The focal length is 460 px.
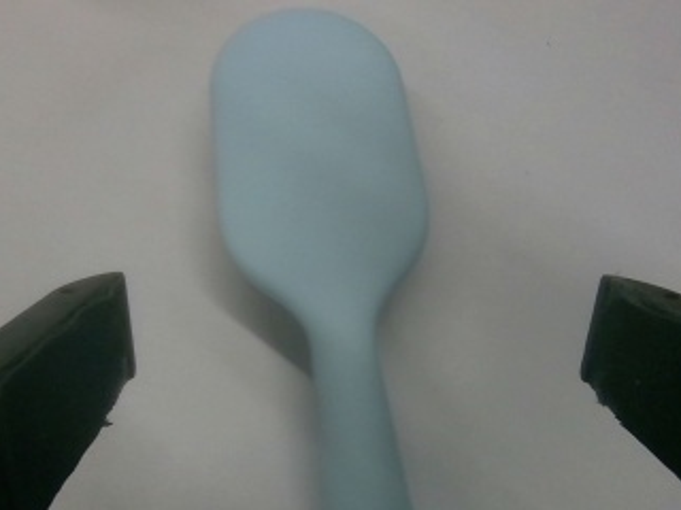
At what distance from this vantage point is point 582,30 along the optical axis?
261 millimetres

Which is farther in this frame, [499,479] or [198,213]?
[198,213]

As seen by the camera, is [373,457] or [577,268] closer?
[373,457]

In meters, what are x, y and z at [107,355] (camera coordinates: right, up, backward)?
(-0.040, -0.017, -0.077)

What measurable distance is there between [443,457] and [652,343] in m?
0.101

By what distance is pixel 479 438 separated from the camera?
6.46 inches

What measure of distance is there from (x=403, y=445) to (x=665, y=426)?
98 mm

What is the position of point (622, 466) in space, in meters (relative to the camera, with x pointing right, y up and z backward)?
(0.098, -0.074, -0.166)

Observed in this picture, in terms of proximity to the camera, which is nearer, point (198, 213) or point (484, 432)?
point (484, 432)

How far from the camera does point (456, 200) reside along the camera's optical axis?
0.207 m

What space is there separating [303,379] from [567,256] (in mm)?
123

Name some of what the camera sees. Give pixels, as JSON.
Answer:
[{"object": "pale blue plastic hairbrush", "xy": [324, 236]}]

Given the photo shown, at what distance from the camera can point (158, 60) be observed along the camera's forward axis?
0.222 metres

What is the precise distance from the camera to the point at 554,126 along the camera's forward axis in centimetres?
23.1

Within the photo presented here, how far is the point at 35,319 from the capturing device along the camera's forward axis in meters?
0.067

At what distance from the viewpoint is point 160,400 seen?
0.515ft

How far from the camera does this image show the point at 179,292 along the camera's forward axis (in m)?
0.175

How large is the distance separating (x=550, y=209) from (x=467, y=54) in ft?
0.313
